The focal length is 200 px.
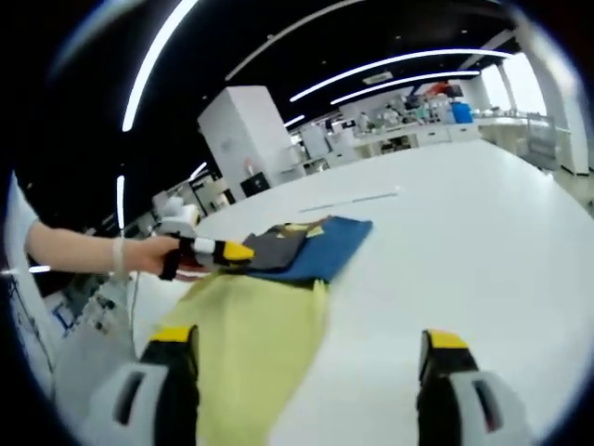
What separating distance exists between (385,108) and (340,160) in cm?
430.7

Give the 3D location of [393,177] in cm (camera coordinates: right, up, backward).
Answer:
(25.9, 17.7, -51.4)

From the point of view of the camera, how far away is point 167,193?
490.8 cm

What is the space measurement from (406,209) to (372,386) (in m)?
0.307

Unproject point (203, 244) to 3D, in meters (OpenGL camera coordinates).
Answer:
(-0.176, -0.013, -0.301)

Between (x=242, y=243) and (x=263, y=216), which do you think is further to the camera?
(x=263, y=216)

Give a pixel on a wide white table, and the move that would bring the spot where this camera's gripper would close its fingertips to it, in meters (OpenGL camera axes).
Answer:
(445, 242), offset (0.172, 0.049, -0.081)

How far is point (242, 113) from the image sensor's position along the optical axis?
7.937 ft

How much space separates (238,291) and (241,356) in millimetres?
130

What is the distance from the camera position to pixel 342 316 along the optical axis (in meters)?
0.191

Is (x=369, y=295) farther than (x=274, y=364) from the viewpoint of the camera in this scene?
Yes

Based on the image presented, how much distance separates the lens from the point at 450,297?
0.475ft

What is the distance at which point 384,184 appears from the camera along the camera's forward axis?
488mm

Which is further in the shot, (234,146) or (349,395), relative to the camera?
(234,146)

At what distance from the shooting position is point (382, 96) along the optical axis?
4.522 meters

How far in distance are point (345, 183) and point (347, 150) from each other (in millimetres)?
1785

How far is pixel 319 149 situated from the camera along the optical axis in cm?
232.4

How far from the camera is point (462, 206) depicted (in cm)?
25.2
